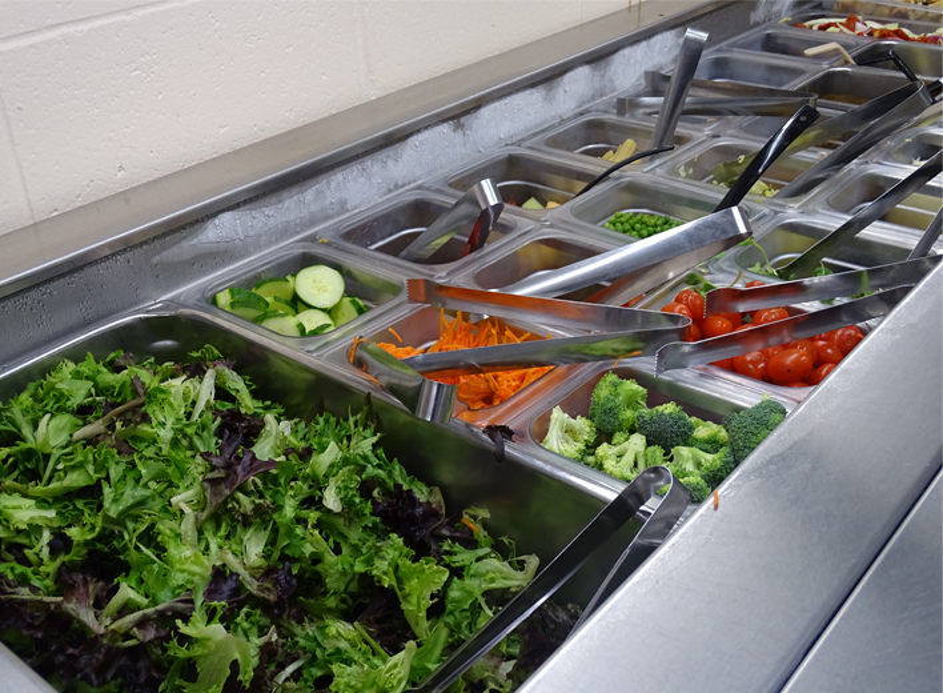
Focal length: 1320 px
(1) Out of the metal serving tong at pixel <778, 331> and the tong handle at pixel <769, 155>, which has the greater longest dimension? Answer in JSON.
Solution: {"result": "metal serving tong"}
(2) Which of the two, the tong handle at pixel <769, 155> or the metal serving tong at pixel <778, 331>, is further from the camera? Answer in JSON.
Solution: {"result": "tong handle"}
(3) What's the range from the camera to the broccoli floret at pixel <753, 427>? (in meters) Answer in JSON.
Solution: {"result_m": 1.030}
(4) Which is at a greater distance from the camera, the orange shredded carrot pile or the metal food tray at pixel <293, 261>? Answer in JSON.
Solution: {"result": "metal food tray"}
